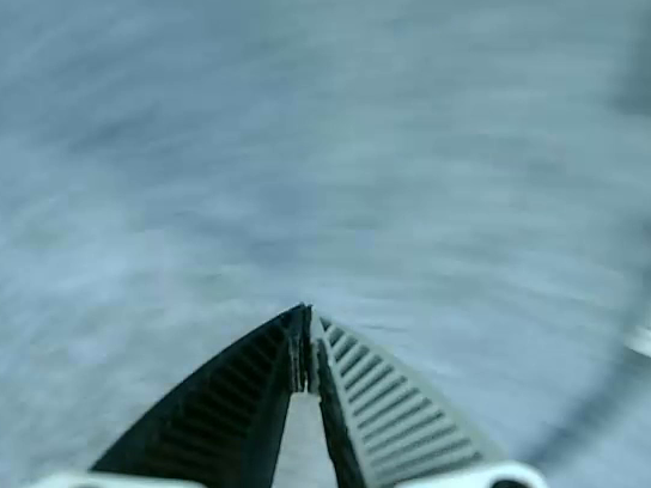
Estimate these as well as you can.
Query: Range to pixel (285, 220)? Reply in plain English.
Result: From where the picture was taken, pixel (285, 220) is about 12.9cm away.
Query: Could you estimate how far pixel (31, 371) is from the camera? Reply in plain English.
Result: The estimated depth of pixel (31, 371) from the camera is 14.7cm.
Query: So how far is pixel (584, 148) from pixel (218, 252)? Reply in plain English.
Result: The distance of pixel (584, 148) from pixel (218, 252) is about 8.9cm.
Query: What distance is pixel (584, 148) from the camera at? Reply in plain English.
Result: Measured from the camera, pixel (584, 148) is 12.2cm away.
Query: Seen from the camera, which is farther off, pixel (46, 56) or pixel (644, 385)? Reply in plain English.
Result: Comparing pixel (46, 56) with pixel (644, 385), the object at greater depth is pixel (644, 385).
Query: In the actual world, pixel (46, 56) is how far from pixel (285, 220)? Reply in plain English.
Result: Taking depth into account, pixel (46, 56) and pixel (285, 220) are 6.2cm apart.
